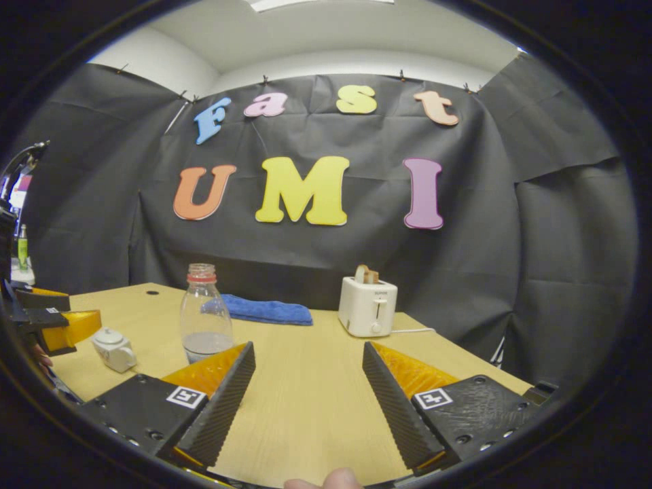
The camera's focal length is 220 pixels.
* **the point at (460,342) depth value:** 65cm
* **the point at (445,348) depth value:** 43cm
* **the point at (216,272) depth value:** 82cm
